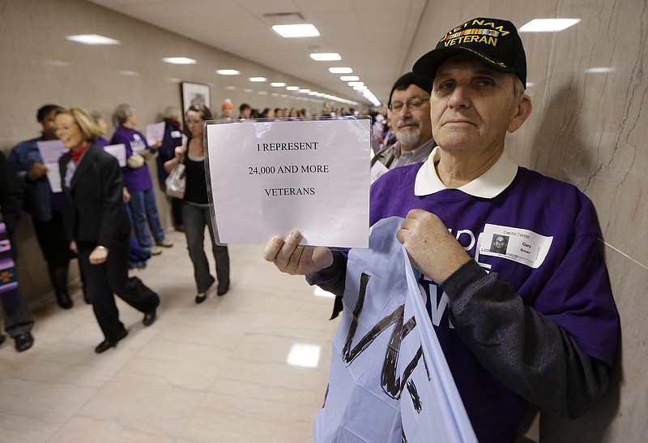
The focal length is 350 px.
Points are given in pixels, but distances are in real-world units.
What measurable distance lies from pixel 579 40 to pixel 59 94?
14.0ft

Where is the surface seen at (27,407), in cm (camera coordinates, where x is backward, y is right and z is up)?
(-214, -180, -113)

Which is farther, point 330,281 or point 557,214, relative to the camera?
point 330,281

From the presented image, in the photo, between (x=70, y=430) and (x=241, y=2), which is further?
(x=241, y=2)

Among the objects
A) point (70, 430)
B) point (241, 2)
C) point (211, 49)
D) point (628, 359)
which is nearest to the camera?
point (628, 359)

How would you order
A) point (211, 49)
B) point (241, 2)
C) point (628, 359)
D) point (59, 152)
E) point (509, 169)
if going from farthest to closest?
1. point (211, 49)
2. point (241, 2)
3. point (59, 152)
4. point (509, 169)
5. point (628, 359)

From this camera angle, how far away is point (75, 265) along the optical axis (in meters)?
3.69

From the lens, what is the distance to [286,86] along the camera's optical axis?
11867 mm

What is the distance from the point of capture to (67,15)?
360cm

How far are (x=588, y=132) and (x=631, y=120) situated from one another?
148 millimetres

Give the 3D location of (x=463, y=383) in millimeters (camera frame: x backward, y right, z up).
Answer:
(-823, 326, -378)

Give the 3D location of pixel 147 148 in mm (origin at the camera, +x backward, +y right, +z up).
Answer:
(-4574, -2299, 942)

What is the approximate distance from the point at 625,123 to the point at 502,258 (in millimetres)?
341

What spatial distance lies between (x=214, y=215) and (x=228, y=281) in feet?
9.25

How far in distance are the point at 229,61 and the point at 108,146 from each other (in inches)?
177

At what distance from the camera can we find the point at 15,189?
104 inches

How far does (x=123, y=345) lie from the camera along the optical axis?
270 centimetres

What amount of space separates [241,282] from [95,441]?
6.25ft

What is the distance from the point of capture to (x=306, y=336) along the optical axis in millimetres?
2811

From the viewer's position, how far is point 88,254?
8.07 ft

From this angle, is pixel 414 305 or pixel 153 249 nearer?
pixel 414 305

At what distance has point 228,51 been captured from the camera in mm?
7152

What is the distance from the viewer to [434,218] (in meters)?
0.77
